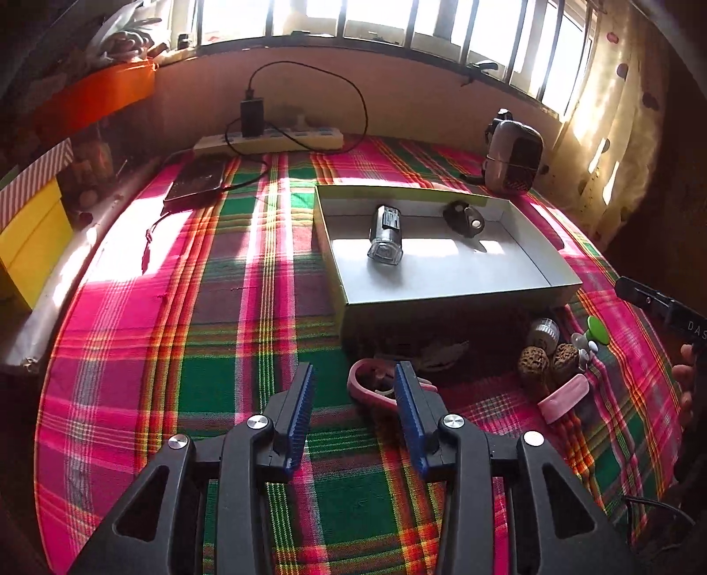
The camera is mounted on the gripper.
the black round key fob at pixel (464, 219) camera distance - 26.2 cm.
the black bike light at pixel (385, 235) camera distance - 21.7 cm.
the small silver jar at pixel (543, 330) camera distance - 16.9 cm.
